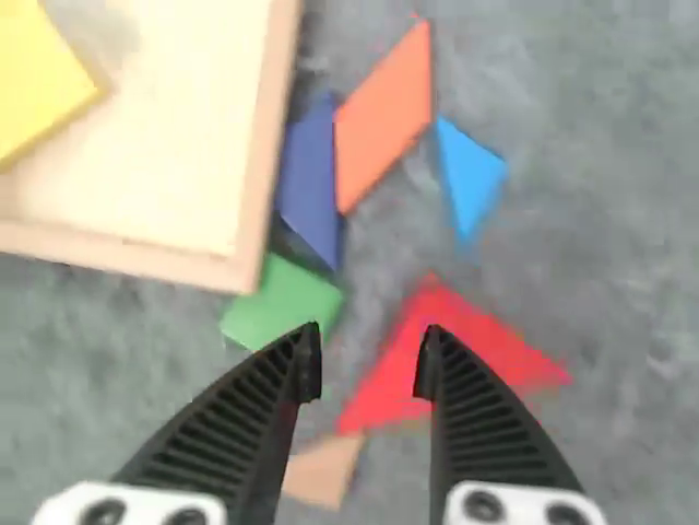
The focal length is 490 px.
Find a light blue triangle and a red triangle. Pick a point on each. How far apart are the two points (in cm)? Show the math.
Light blue triangle: pixel (469, 176), depth ≈ 18.6 cm
Red triangle: pixel (487, 341), depth ≈ 19.3 cm
Gap across the image ≈ 6.4 cm
Depth gap = 19.3 - 18.6 = 0.7 cm
Straight-line distance = sqrt(gap across the image^2 + depth gap^2) = sqrt(6.4^2 + 0.7^2) = 6.4 cm
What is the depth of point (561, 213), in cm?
19.9
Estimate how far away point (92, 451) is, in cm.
18.8
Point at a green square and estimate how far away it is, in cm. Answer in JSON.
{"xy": [279, 312], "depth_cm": 18.0}
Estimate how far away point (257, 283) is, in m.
0.18
